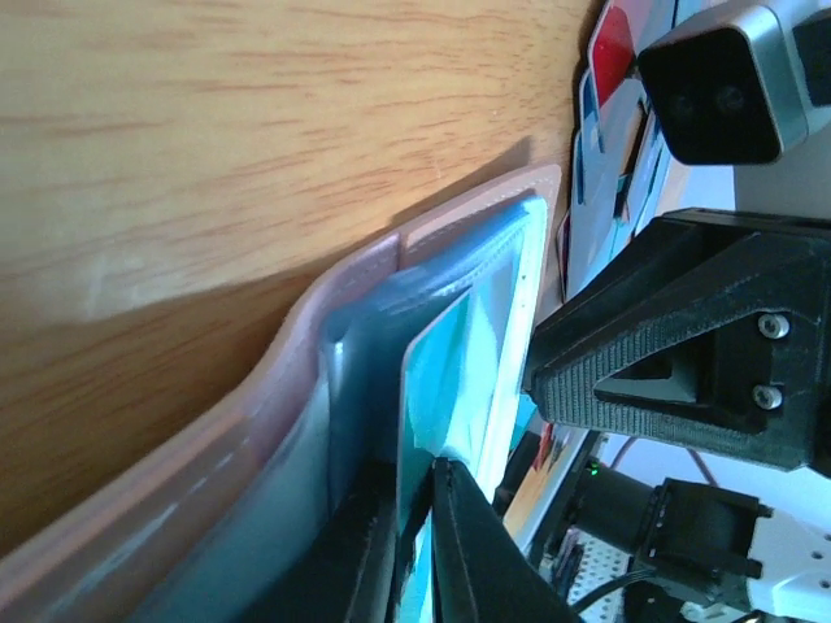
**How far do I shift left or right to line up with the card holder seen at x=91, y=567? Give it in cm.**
Left 3 cm.

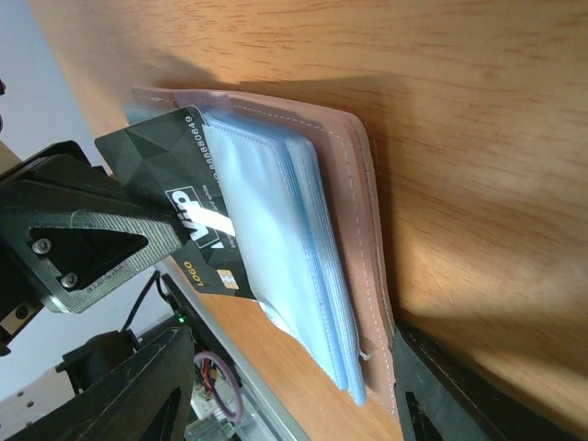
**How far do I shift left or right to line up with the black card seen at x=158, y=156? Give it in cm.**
Left 5 cm.

